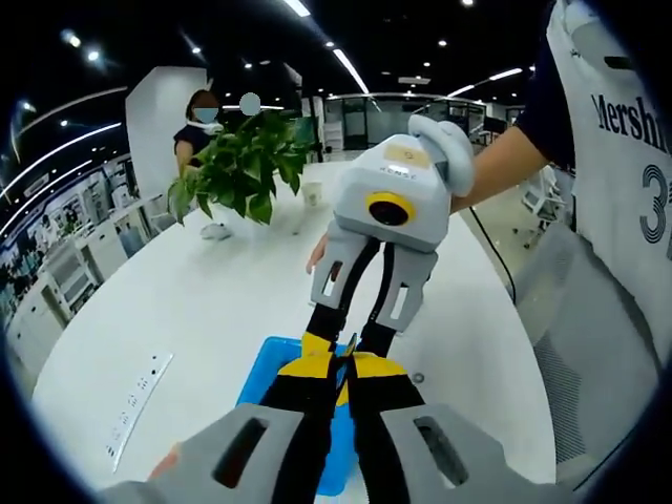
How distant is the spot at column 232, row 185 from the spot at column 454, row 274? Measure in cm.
approximately 51 centimetres
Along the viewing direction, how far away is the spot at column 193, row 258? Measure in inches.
approximately 21 inches
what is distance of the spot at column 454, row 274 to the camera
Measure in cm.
approximately 40 centimetres
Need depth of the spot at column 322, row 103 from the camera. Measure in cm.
approximately 520 centimetres
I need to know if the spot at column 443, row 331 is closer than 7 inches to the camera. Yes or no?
no
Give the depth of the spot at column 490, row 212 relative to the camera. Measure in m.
approximately 2.52 metres
